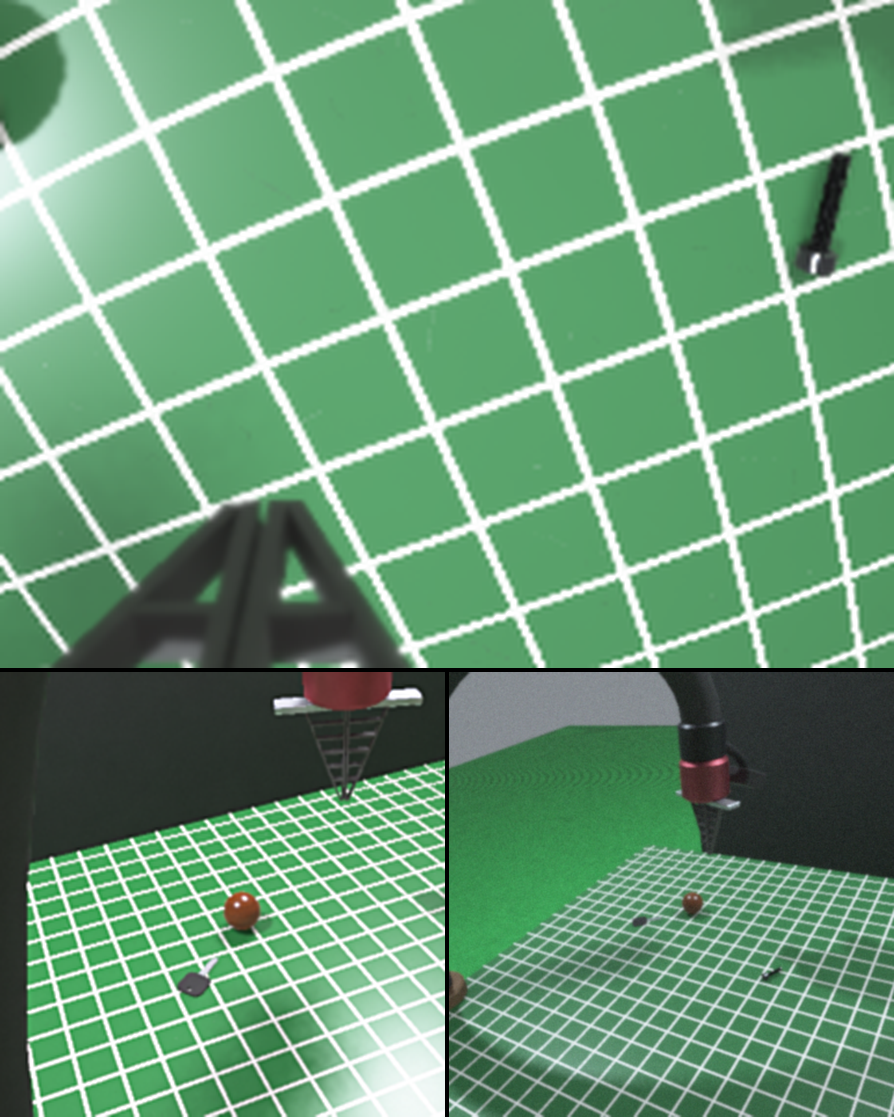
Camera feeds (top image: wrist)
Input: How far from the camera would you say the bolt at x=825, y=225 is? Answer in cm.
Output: 25.8 centimeters
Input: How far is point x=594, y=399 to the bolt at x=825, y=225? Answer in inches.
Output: 3.2 inches
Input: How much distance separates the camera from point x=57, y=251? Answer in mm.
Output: 255 millimeters
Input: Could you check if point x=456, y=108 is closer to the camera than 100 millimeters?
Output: No
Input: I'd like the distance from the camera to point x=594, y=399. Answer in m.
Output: 0.282 meters
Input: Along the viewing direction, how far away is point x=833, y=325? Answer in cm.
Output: 27.8 centimeters
